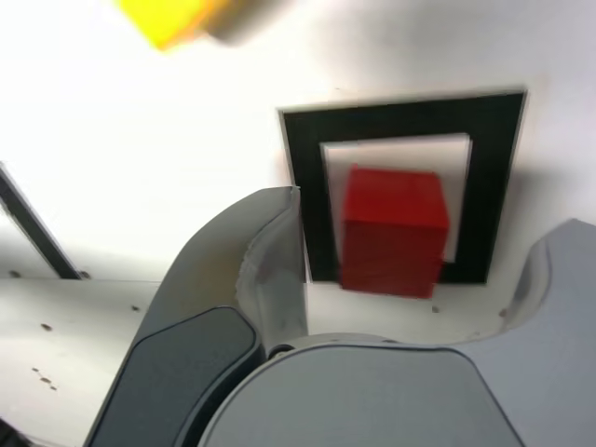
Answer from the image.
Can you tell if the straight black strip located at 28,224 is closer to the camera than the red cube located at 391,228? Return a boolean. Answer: False
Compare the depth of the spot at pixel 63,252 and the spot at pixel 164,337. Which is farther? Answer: The spot at pixel 63,252
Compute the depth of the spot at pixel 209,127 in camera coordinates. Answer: 6.7 inches
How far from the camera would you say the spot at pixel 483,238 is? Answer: 7.1 inches
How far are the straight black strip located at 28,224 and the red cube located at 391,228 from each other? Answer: 9.1 inches
